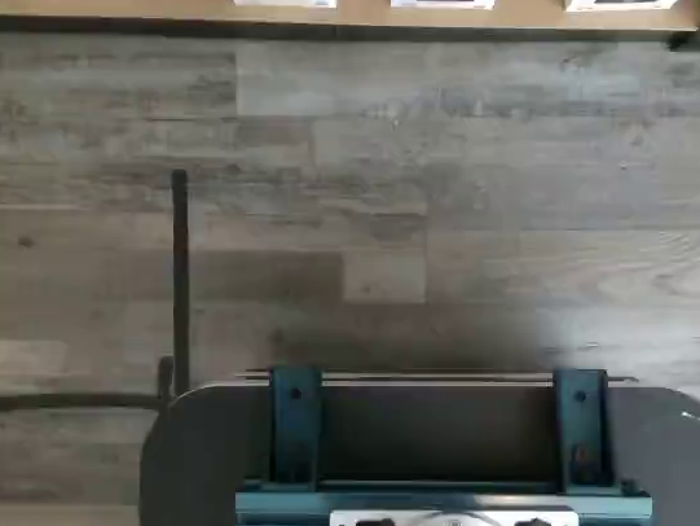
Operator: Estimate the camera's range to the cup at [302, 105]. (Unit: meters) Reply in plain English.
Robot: I can't find the cup in this picture.
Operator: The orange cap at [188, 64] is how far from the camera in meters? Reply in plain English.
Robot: I don't see any orange cap in this image.
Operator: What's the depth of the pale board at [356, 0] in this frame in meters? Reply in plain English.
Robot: About 0.931 m from the camera.
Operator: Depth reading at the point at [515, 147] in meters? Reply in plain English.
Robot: The point at [515, 147] sits about 0.985 m away.
